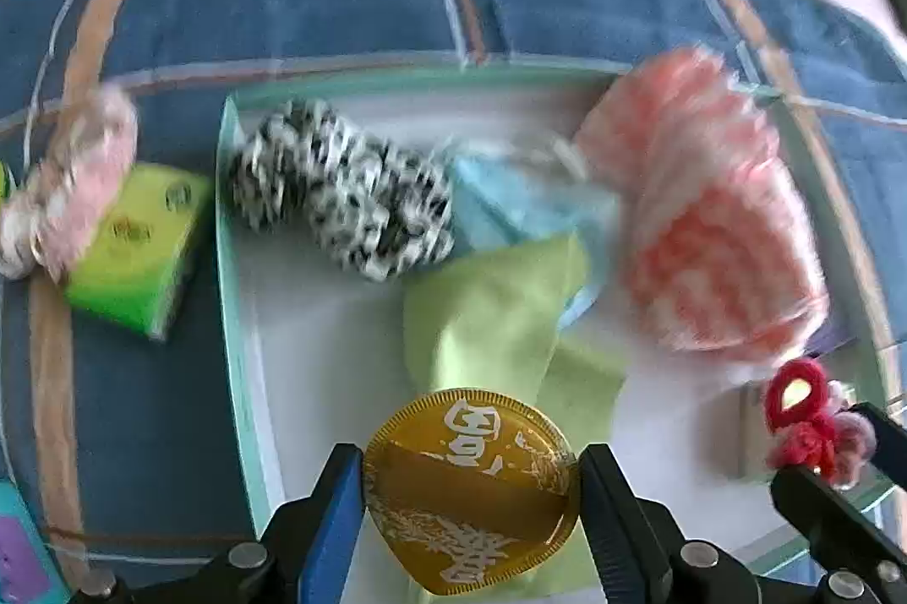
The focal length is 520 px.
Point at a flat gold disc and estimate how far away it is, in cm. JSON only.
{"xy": [469, 492], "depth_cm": 11.0}
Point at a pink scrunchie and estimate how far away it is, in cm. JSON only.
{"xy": [73, 187], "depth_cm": 15.4}
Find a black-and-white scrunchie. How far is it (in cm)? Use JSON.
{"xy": [342, 196], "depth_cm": 15.8}
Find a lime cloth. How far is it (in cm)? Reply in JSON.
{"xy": [495, 318], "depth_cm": 17.3}
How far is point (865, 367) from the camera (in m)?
0.22
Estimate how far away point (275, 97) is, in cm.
18.5
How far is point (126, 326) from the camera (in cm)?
16.5
